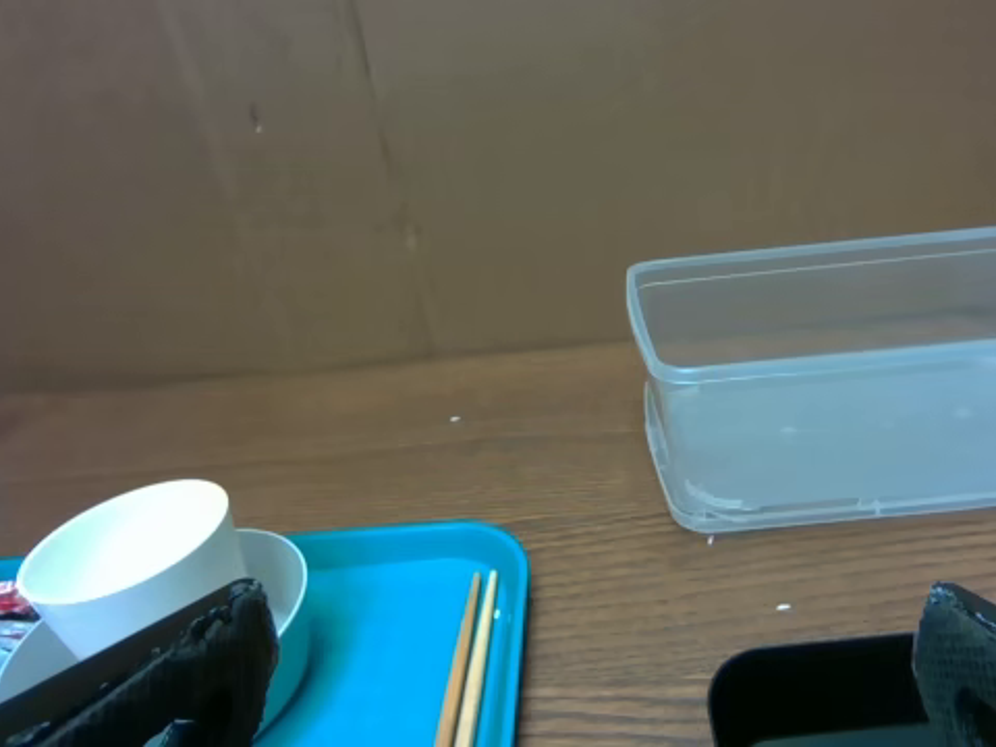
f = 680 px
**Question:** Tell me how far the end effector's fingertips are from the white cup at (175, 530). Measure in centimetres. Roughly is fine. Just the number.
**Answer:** 28

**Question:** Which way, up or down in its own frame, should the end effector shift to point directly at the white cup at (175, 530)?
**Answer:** down

